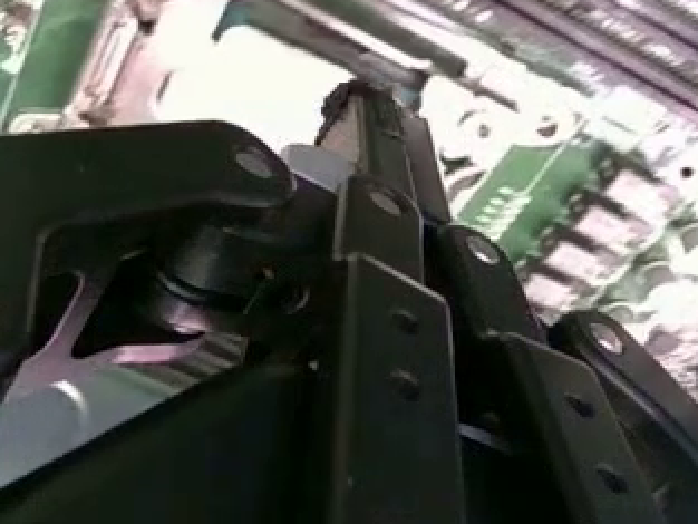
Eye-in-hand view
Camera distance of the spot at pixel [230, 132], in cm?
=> 11.8 centimeters
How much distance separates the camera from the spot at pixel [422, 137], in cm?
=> 15.5 centimeters
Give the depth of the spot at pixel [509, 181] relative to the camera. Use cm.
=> 19.1 centimeters
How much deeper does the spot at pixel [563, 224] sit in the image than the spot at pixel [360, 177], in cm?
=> 6.9 centimeters
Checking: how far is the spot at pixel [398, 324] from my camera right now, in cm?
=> 9.5 centimeters
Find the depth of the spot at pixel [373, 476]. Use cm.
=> 7.2 centimeters
